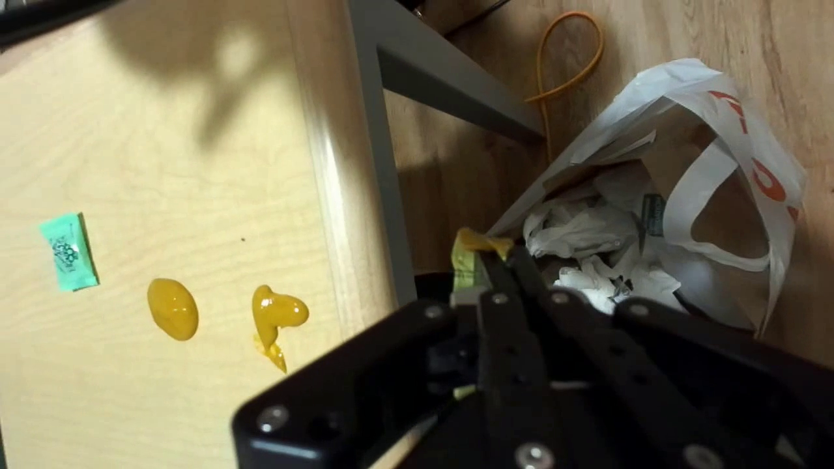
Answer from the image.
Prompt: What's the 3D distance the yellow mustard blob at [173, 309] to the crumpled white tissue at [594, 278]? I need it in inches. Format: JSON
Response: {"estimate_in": 18.0}

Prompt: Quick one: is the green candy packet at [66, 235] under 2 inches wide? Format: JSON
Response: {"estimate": true}

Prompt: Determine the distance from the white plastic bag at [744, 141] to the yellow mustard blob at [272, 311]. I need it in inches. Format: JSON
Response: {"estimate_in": 17.6}

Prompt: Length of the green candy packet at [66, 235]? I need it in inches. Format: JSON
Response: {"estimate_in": 2.2}

